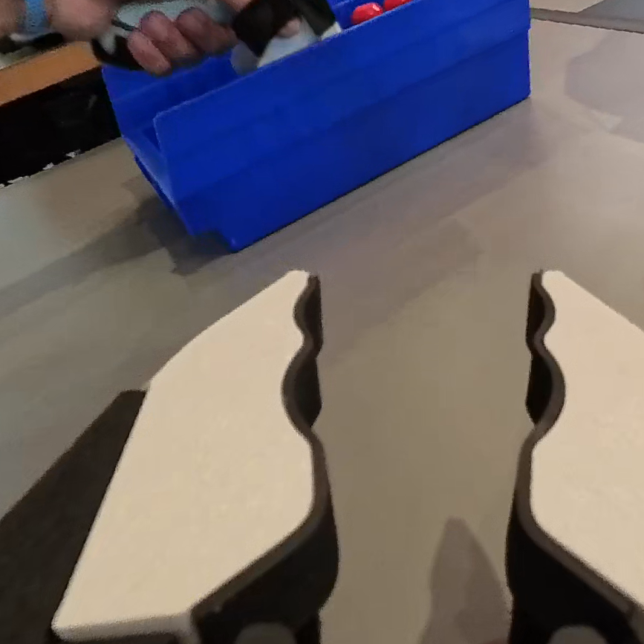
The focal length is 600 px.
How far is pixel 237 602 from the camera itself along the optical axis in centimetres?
6.7

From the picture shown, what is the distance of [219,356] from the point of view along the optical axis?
0.103 m

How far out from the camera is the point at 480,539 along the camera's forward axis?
19.7 centimetres

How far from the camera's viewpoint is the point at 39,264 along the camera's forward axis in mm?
524

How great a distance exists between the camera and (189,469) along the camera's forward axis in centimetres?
8.2

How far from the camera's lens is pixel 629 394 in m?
0.084

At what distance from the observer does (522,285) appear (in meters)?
0.289

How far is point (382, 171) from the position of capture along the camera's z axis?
437 mm

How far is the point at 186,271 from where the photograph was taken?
427 mm
